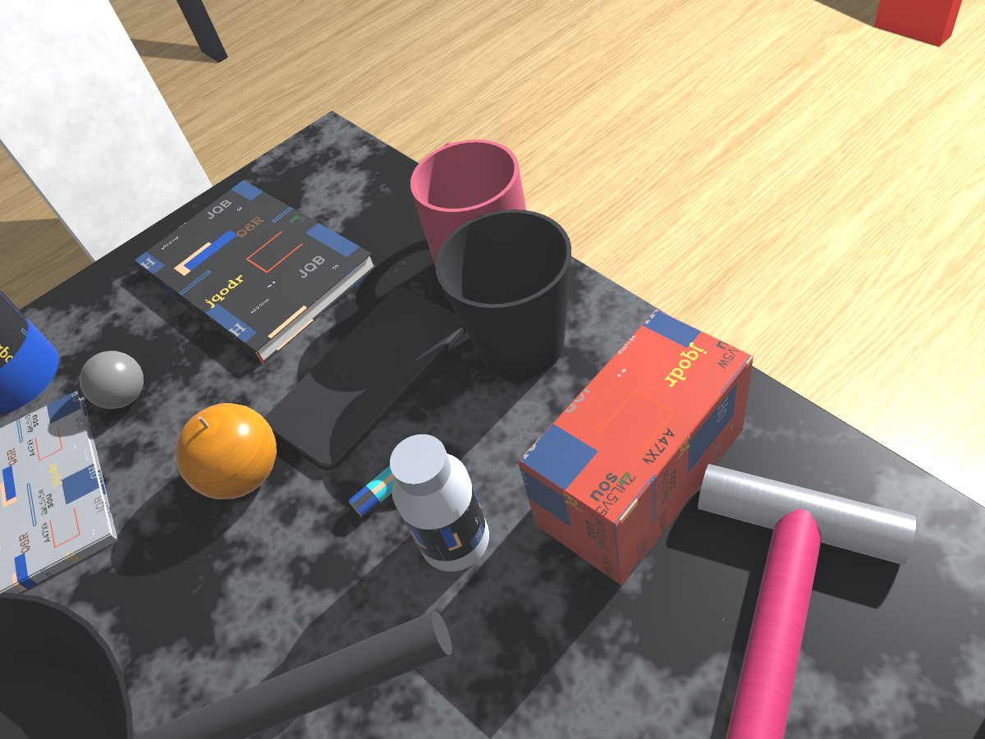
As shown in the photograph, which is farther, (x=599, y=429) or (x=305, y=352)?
(x=305, y=352)

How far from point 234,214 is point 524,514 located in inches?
15.41

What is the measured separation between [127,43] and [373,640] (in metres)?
1.663

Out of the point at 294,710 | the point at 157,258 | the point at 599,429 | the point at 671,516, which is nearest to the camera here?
the point at 294,710

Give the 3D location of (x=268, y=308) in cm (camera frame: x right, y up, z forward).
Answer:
(-17.4, 4.7, 61.7)

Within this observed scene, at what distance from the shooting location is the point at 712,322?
165.9cm

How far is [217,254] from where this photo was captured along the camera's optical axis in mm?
667

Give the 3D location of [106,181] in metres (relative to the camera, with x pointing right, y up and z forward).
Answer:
(-0.862, 0.421, 1.777)

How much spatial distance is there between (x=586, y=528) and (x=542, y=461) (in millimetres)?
43

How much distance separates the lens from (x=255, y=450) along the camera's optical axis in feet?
1.648

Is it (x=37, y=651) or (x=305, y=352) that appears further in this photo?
(x=305, y=352)

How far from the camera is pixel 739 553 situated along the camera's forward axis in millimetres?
452

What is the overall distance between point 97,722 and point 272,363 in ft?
0.856

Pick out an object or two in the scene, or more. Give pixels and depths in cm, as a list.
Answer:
- bottle [438, 503]: 41.9 cm
- cup [507, 273]: 56.1 cm

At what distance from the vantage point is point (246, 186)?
2.356ft

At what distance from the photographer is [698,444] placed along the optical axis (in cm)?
43.9

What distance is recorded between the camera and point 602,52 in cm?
233.1

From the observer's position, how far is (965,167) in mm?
1809
